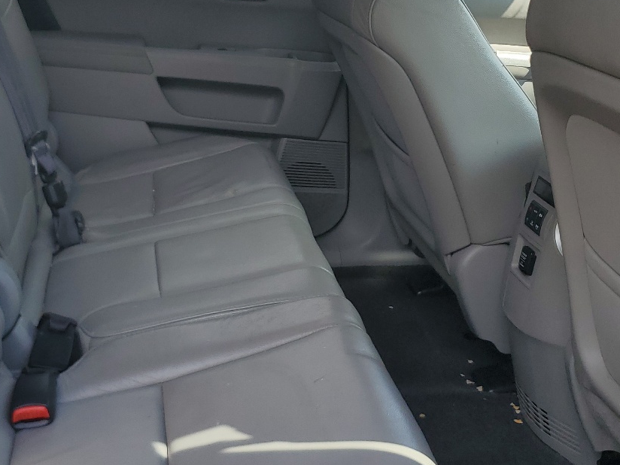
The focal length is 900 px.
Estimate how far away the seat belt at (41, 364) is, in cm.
99.0
